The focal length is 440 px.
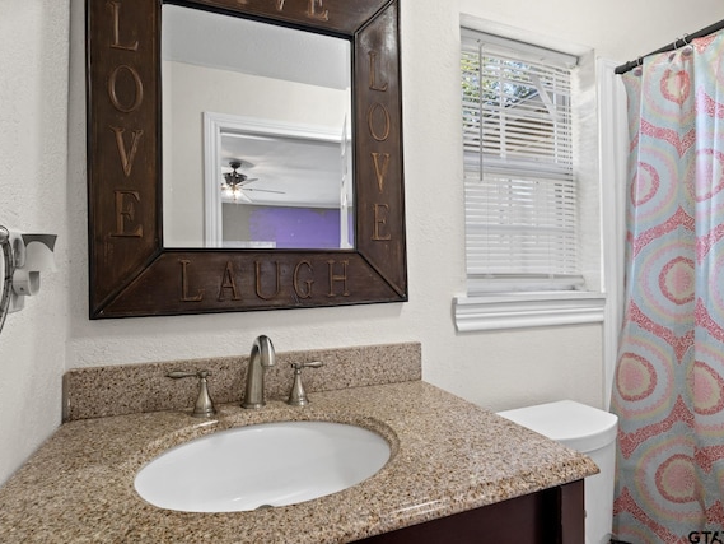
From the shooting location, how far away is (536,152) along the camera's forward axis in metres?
1.64

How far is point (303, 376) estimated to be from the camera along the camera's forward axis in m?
1.12

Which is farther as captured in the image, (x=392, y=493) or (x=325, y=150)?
(x=325, y=150)

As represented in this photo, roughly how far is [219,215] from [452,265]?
699mm

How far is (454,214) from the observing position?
4.42 ft

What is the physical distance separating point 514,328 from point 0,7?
1453 millimetres

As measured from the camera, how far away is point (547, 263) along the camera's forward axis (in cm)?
165

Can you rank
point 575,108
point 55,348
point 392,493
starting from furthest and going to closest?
point 575,108 > point 55,348 > point 392,493

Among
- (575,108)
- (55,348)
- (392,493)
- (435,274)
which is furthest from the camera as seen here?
(575,108)

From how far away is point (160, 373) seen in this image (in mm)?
994

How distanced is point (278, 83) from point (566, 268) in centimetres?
125

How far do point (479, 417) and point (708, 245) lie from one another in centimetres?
101

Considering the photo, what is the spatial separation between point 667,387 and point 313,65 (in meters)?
1.53

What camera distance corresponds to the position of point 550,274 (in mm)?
1659

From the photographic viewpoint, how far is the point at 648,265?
5.06 feet

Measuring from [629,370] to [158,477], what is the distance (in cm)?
154

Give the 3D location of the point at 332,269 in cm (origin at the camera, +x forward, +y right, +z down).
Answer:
(116, -8, -1)

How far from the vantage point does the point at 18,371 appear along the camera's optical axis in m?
0.69

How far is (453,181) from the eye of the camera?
1347 millimetres

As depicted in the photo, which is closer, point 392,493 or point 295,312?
point 392,493

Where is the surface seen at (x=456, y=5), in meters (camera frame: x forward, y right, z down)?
(1.37, 0.29, -0.83)

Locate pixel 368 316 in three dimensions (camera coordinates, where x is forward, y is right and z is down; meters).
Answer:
(1.22, 0.02, 0.13)

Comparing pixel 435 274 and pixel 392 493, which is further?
pixel 435 274
